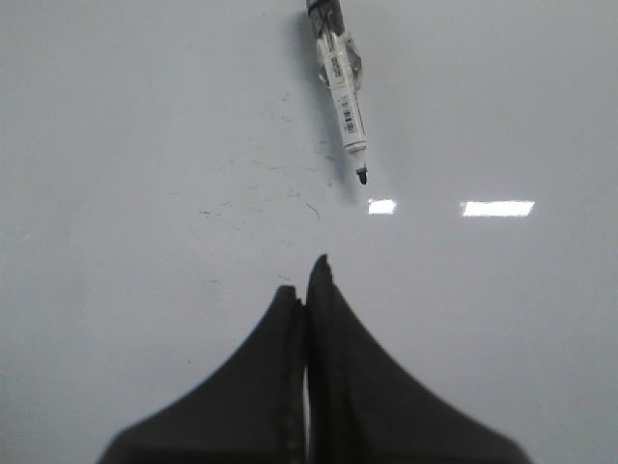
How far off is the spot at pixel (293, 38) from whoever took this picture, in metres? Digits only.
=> 0.324
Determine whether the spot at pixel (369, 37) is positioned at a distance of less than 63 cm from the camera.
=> Yep.
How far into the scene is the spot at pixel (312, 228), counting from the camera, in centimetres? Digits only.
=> 31.6
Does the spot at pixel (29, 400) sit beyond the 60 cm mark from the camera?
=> Nope.
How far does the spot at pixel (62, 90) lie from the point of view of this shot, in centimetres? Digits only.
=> 32.9
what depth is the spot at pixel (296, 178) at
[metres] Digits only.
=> 0.318
